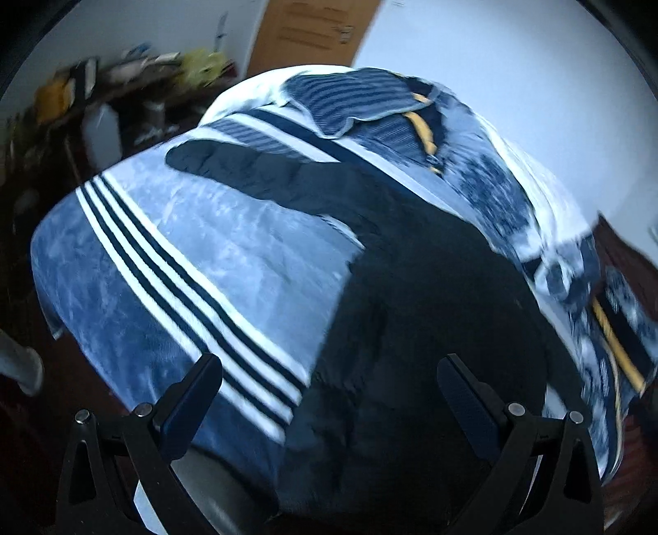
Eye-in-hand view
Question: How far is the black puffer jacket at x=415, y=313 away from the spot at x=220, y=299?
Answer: Approximately 268 millimetres.

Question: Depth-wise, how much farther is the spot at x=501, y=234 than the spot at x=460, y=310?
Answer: Approximately 357 millimetres.

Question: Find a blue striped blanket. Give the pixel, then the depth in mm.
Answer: x=198, y=264, 311 millimetres

